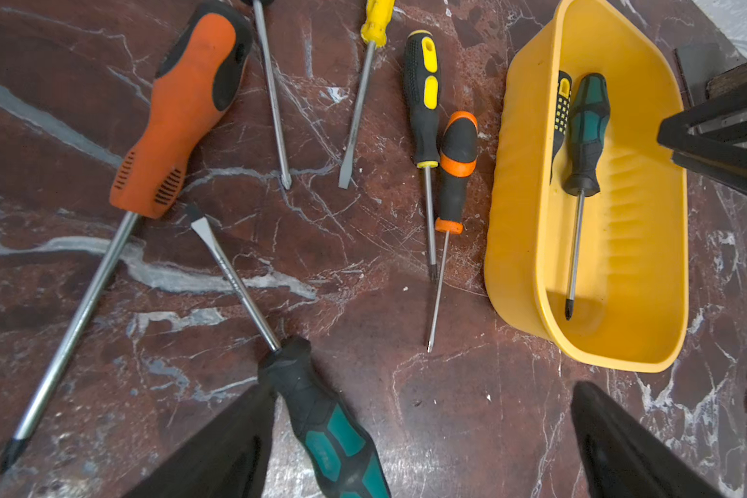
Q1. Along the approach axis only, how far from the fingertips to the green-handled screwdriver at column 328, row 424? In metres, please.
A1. 0.034 metres

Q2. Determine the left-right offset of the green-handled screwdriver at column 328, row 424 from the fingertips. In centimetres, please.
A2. Left by 4.4 centimetres

